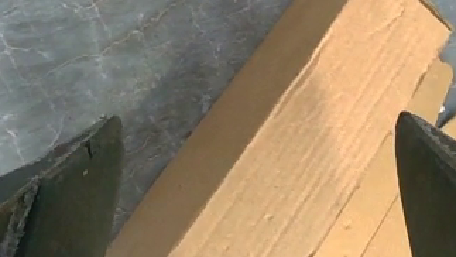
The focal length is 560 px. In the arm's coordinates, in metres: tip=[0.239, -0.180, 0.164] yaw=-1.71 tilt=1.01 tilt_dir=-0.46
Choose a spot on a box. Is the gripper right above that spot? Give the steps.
Box: pixel (211, 254)
Going straight down, the gripper lands at: (125, 112)
Gap right in the image ≈ 0.012 m
Gap up in the image ≈ -0.051 m
Image right, in the arm's axes = (cos(yaw), sin(yaw)) = (cos(-1.71), sin(-1.71)) = (-0.139, -0.990)
Image up, in the arm's axes = (-sin(yaw), cos(yaw)) = (0.990, -0.139)
Move = gap right × image right + gap up × image up = 0.012 × (-0.139, -0.990) + (-0.051) × (0.990, -0.139) = (-0.052, -0.005) m
Target = tip + move = (0.239, -0.180) + (-0.052, -0.005) = (0.187, -0.185) m
Length of the move = √((-0.052)² + (-0.005)²) = 0.052 m
Lined up (within 0.02 m)? 0.052 ≥ 0.02, so no
